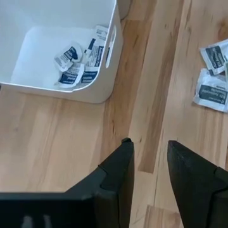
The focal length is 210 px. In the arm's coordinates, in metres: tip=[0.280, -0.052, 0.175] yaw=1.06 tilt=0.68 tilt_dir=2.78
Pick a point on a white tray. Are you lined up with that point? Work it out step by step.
White tray: pixel (40, 60)
Spot straight below the gripper: (157, 171)
Gap right in the image ≈ -0.184 m
Gap up in the image ≈ 0.179 m
Image right, in the arm's axes = (cos(yaw), sin(yaw)) = (cos(1.06), sin(1.06)) = (0.489, 0.872)
Image up, in the arm's axes = (-sin(yaw), cos(yaw)) = (-0.872, 0.489)
Move = gap right × image right + gap up × image up = -0.184 × (0.489, 0.872) + 0.179 × (-0.872, 0.489) = (-0.246, -0.073) m
Goal = tip + move = (0.280, -0.052) + (-0.246, -0.073) = (0.034, -0.125) m
Distance to move = √((-0.246)² + (-0.073)²) = 0.257 m
Lined up (within 0.02 m)? 0.257 ≥ 0.02, so no
